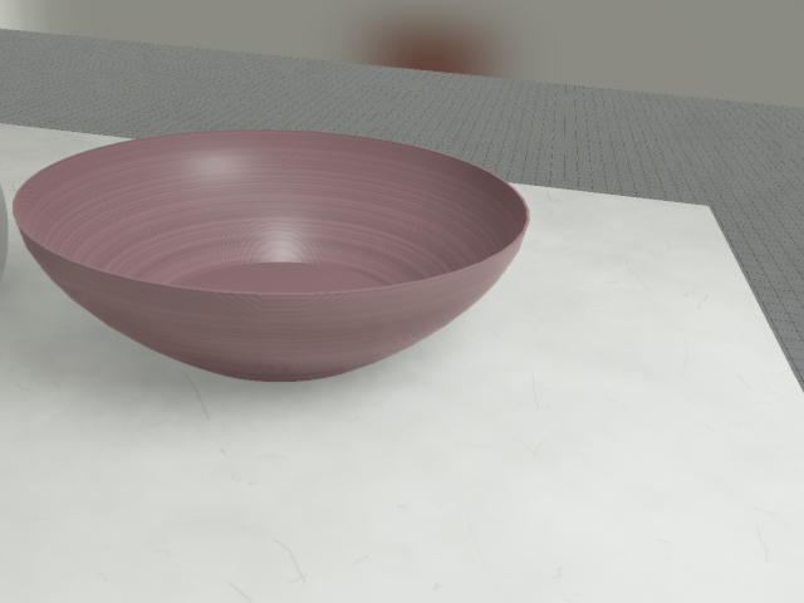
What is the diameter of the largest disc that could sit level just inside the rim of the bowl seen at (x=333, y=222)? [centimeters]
25 cm

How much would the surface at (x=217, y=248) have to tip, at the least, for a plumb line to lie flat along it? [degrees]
51°

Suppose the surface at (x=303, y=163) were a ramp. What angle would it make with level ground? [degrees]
62°

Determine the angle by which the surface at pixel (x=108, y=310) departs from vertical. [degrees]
30°

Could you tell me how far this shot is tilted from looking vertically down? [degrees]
65°

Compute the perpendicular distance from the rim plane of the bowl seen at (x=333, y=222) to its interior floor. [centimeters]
7 cm

